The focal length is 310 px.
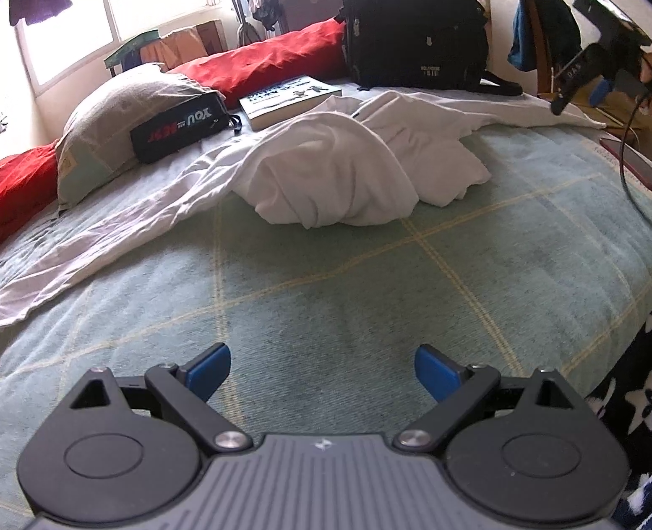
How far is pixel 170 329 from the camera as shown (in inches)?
8.14

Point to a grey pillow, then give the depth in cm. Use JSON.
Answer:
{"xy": [108, 116], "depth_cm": 52.4}

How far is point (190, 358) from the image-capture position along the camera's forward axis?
185mm

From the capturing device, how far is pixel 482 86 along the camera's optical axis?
0.55m

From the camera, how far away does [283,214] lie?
0.22 m

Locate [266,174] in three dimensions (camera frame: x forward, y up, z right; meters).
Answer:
(0.211, 0.063, -0.042)

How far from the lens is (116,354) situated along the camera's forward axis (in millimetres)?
195

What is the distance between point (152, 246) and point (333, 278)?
0.20 meters

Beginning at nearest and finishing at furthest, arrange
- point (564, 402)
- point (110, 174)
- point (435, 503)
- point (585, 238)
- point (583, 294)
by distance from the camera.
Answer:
point (435, 503), point (564, 402), point (583, 294), point (585, 238), point (110, 174)

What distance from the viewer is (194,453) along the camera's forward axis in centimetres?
5.2

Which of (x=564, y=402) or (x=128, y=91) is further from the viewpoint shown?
(x=128, y=91)

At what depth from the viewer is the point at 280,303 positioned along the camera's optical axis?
0.21 metres

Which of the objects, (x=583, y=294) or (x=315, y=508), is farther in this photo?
(x=583, y=294)

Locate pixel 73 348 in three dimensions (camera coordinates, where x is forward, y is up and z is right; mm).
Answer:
(205, -73, -227)

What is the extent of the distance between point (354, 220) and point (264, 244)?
0.08 meters

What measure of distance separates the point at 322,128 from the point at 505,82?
76.6cm

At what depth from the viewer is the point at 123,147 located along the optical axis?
52.5 cm

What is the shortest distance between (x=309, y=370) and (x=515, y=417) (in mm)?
127
